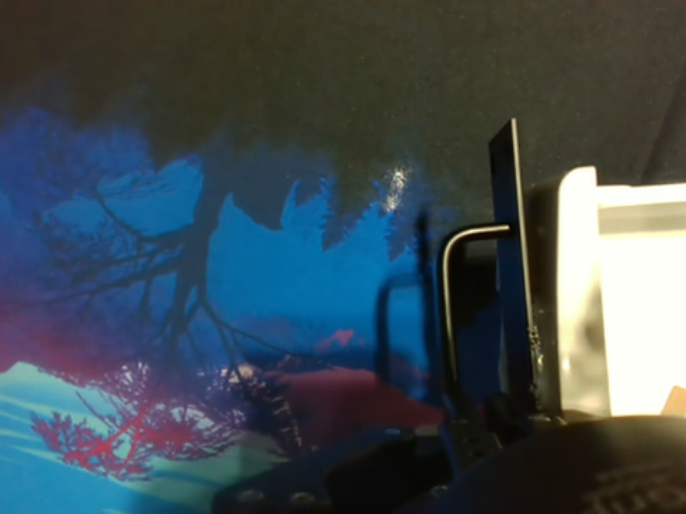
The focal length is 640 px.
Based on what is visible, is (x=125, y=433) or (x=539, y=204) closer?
(x=539, y=204)

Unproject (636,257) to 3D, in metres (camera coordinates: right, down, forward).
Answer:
(0.128, 0.000, 0.277)

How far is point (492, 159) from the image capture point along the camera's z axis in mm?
242

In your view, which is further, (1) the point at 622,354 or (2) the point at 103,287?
(2) the point at 103,287

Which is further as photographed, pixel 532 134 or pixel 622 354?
pixel 532 134

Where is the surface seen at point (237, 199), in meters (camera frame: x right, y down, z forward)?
(-0.060, -0.033, 0.374)

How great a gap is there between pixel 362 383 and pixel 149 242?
14.7 centimetres

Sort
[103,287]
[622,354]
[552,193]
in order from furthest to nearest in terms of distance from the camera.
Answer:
[103,287] → [622,354] → [552,193]

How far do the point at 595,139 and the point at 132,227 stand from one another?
275 mm

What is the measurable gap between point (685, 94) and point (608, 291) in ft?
0.579

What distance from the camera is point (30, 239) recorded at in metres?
0.373

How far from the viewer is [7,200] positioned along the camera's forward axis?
0.372m

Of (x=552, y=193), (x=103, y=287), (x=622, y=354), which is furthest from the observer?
(x=103, y=287)

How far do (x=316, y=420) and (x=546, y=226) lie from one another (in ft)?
0.714

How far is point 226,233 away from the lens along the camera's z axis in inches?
14.74

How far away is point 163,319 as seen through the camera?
0.374m

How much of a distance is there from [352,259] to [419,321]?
5.4cm

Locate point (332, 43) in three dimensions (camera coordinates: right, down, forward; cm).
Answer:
(-0.6, -12.4, 37.5)

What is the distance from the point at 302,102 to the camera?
37.5 cm

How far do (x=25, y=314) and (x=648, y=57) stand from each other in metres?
0.390

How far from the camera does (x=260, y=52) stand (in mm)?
375

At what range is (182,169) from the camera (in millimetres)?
374

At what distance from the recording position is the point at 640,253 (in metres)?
0.277
